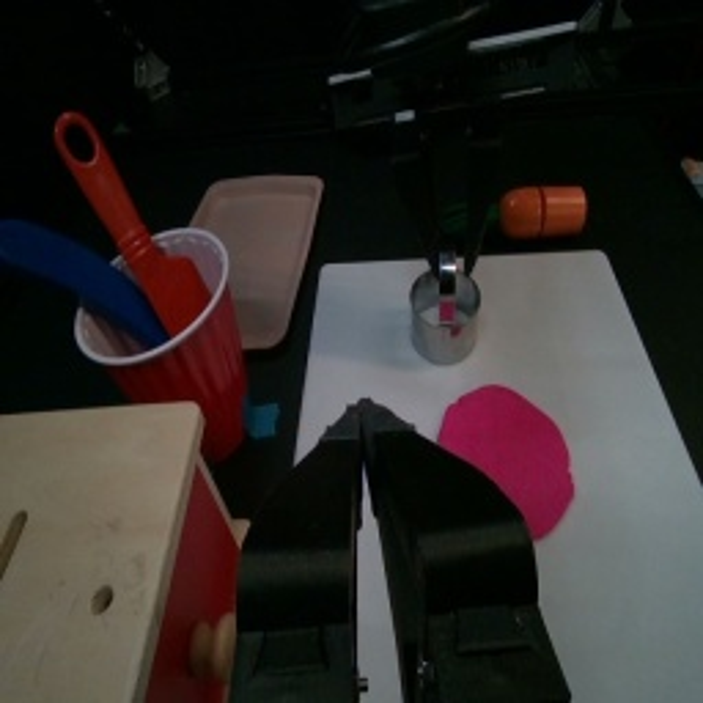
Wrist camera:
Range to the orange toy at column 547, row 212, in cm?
36.7 centimeters
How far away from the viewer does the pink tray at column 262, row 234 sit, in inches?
17.7 inches
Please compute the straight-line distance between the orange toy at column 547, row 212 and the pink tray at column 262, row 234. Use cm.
27.6 centimeters
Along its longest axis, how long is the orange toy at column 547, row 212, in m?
0.072 meters
